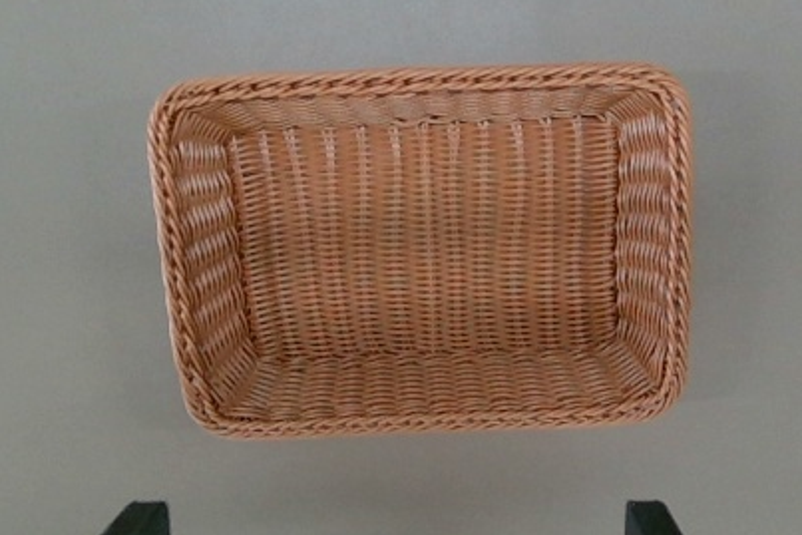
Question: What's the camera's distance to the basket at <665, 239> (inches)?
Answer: 20.0 in.

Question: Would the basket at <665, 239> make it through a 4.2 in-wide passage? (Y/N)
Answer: N.

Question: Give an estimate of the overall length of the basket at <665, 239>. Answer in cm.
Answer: 34.0 cm.

